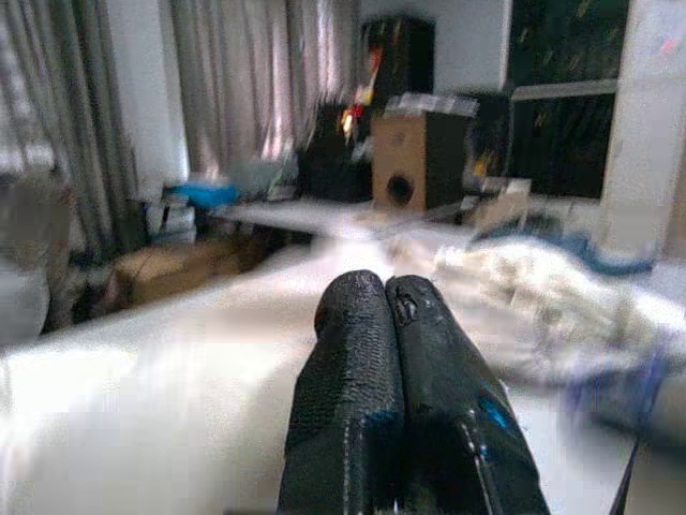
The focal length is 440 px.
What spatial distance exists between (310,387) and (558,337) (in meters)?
0.53

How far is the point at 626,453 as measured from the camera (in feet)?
1.35

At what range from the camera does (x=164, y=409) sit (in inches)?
18.34

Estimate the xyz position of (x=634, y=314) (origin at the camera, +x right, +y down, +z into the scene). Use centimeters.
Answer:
(34.0, 6.4, 51.0)

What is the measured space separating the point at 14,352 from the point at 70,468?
0.24 m

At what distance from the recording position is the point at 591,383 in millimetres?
482

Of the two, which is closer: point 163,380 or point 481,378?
point 481,378

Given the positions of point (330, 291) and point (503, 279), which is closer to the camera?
point (330, 291)

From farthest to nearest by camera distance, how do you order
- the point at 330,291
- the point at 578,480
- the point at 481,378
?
the point at 578,480 → the point at 330,291 → the point at 481,378

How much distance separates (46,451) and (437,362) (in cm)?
47.0

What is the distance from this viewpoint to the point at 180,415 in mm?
457

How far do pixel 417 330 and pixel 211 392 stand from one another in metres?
0.48

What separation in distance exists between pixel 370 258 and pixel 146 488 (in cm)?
45.3

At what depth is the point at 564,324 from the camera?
0.54 m

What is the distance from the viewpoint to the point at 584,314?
1.759 feet

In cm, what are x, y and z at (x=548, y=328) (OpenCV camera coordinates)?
(24.6, 8.3, 52.7)

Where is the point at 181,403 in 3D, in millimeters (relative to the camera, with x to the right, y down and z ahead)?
(-180, 157, 476)

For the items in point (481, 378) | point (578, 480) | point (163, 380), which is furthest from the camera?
point (163, 380)

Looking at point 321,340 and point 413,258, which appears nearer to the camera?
point 321,340

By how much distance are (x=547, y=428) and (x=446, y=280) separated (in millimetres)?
236

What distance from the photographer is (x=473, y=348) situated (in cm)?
7.3

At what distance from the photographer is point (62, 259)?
3.910 feet

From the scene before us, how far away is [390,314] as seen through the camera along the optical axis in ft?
0.26
